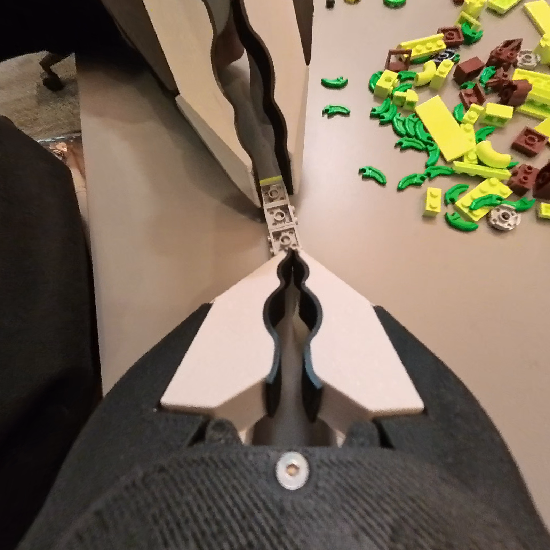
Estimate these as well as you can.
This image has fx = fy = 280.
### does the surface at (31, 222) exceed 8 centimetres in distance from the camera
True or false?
True

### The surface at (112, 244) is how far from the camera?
Roughly 18.3 centimetres

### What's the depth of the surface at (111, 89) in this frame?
Roughly 22.9 centimetres

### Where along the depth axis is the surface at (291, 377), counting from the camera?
Roughly 14.4 centimetres

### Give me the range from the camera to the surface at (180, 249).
Roughly 17.7 centimetres

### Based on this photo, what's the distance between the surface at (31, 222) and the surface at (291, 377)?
Roughly 16.4 centimetres

